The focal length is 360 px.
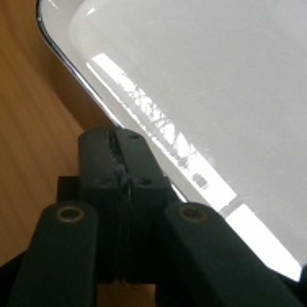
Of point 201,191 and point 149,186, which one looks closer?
point 149,186

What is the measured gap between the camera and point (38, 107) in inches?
5.03

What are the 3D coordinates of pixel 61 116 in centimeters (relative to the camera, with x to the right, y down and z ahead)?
(-3.4, -1.3, 12.7)

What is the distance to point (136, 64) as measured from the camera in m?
0.134

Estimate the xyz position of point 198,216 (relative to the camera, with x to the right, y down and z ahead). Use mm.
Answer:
(8, 12, 72)

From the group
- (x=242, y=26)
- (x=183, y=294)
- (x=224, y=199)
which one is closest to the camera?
(x=183, y=294)

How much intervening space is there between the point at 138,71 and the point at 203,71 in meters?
0.023

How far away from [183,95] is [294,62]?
40 mm

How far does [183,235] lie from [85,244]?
0.056ft

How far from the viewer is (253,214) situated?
4.54 inches

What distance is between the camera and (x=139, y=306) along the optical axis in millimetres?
106

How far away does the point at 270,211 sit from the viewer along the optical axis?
0.116 metres

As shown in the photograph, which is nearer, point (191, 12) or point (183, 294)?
point (183, 294)

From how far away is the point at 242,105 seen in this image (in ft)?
0.423

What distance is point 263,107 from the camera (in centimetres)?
12.9

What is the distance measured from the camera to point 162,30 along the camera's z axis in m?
0.140

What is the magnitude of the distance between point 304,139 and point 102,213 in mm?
79
